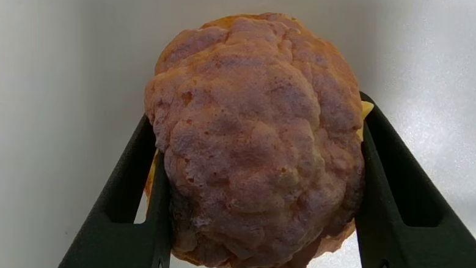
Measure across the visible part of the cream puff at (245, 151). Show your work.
Actual span ≈ 5.5 cm
Endpoints: (164, 167), (361, 129)
Apparent span = √((361 - 164)² + (167 - 129)²) = 201 px
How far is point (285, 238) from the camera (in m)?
0.10
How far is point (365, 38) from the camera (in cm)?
14.1
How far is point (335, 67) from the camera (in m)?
0.12
